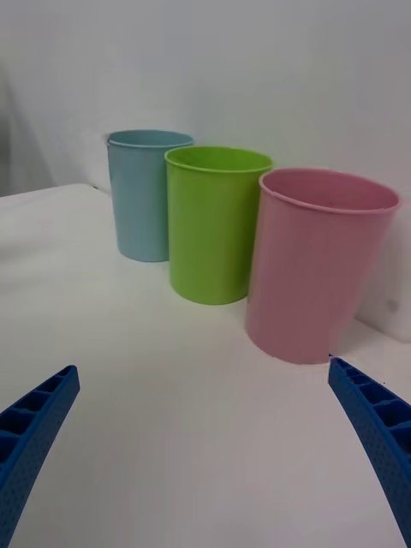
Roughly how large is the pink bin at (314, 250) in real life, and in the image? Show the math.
Physical size ≈ 26.3 cm
Edge pixels: (312, 362), (331, 171)
Size in pixels = √((331 - 312)² + (362 - 171)²) = 192 px
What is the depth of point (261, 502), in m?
0.304
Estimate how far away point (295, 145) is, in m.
0.520
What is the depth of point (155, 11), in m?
0.625
